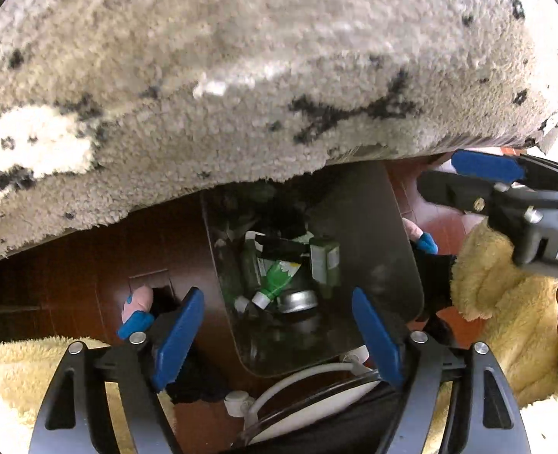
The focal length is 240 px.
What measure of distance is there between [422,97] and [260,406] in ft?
1.405

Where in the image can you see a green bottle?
(324, 265)

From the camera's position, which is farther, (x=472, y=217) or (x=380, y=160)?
(x=472, y=217)

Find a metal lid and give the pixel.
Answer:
(299, 301)

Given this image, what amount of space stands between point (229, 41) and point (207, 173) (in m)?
0.094

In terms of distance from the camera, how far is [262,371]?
184 millimetres

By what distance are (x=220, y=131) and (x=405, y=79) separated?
107mm

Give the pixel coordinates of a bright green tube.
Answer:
(279, 280)

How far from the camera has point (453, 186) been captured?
3.57 inches

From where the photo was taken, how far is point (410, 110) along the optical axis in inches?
5.02

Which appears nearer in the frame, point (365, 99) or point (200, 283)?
point (365, 99)

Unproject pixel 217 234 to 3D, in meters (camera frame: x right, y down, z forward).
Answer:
(-0.057, 0.007, 0.216)

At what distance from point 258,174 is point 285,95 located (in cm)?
7.2

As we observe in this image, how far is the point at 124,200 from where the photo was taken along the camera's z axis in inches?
5.18

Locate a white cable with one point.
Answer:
(279, 388)

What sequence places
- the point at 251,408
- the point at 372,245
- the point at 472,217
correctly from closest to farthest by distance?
the point at 372,245, the point at 251,408, the point at 472,217

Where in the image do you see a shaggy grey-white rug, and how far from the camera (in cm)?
[240, 95], 9.2 cm

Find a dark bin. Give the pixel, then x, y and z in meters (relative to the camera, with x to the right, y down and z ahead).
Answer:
(390, 257), at (0.126, 0.035, 0.244)

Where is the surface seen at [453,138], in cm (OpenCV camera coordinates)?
(17.5, -8.9, 17.8)

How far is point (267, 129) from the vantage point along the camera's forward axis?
0.405ft

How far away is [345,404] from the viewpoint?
0.692ft

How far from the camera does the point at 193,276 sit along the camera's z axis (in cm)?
40.0

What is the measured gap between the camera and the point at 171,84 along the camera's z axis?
0.074 m
